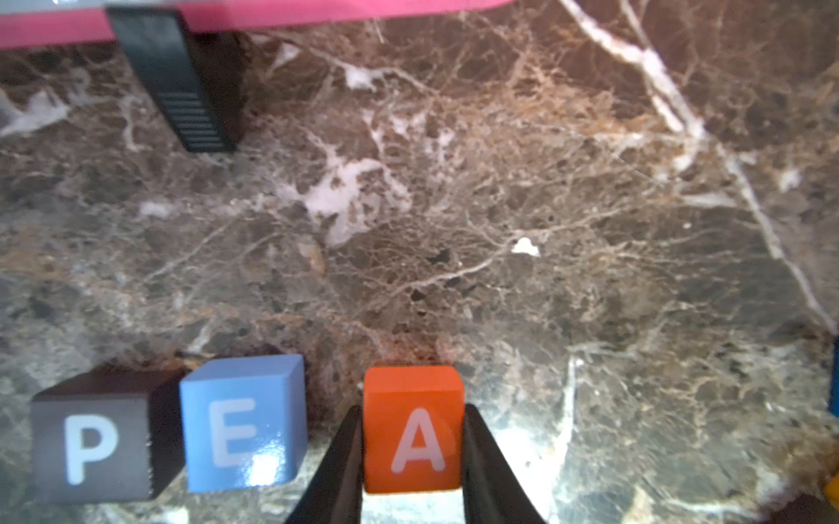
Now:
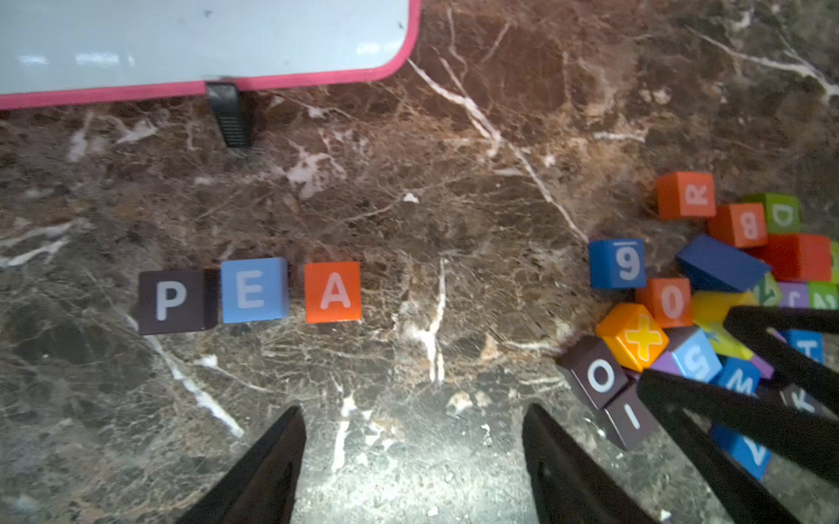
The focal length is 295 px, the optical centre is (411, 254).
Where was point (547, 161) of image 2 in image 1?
[784, 181]
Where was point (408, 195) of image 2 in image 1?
[521, 243]
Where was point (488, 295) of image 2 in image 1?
[646, 423]
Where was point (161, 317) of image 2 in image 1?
[75, 479]
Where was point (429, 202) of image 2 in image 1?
[559, 256]
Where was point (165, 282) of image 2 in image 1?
[79, 417]
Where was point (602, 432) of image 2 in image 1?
out of view
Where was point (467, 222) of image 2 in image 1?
[623, 294]
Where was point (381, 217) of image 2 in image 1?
[470, 281]
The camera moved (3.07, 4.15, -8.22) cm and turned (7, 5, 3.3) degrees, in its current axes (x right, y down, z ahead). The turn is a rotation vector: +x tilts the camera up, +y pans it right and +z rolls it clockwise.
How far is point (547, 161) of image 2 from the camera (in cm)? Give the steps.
In image 1: (784, 181)
Lens distortion: small
Corrected for the turn = (784, 181) rotated by (-7, -5, -3.3) degrees = (713, 205)
Shift in x = 713 - 547 = 166 px
Pixels from centre = 713 - 411 = 302 px
Depth = (focal length · move right - pixels from centre · move ahead) / shift = (295 · 3.07 - 302 · (-8.22)) / 166 = (905.65 - (-2482.44)) / 166 = 3388.09 / 166 = 20.4 cm
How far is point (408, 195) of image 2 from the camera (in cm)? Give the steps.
In image 1: (521, 243)
Lens distortion: small
Corrected for the turn = (521, 243) rotated by (-7, -5, -3.3) degrees = (493, 273)
Shift in x = 493 - 408 = 85 px
Pixels from centre = 493 - 411 = 82 px
Depth = (focal length · move right - pixels from centre · move ahead) / shift = (295 · 3.07 - 82 · (-8.22)) / 85 = (905.65 - (-674.04)) / 85 = 1579.69 / 85 = 18.6 cm
